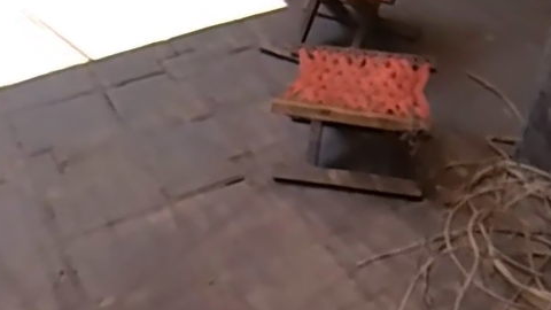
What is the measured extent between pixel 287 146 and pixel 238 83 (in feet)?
0.94

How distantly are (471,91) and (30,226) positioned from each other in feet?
3.29

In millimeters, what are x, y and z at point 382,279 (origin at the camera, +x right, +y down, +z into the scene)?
(182, 210, 1219)

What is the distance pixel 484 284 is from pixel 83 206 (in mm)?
737

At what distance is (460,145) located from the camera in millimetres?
1513

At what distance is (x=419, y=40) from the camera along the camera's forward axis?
180.9 centimetres

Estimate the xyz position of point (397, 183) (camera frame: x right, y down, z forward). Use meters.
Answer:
(0.235, 0.054, 1.377)

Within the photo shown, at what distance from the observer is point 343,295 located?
120.1 cm

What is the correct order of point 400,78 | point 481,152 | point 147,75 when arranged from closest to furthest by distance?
1. point 400,78
2. point 481,152
3. point 147,75

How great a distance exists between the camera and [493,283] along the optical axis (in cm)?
122.1

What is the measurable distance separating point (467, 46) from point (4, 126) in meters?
1.13

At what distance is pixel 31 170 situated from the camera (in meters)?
1.42

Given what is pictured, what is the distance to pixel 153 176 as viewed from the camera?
4.590 ft

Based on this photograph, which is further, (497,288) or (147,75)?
(147,75)

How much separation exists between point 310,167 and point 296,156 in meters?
0.04

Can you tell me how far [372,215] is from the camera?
4.407ft

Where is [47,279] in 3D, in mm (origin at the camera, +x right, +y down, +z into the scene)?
(-384, 209, 1210)

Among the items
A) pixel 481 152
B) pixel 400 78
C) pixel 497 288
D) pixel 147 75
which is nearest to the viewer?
pixel 497 288

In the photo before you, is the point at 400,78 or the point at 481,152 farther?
the point at 481,152

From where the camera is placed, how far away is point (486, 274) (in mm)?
1233

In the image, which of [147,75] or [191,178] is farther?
[147,75]

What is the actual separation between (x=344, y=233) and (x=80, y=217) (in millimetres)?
488

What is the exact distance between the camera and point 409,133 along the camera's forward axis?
125.5 centimetres
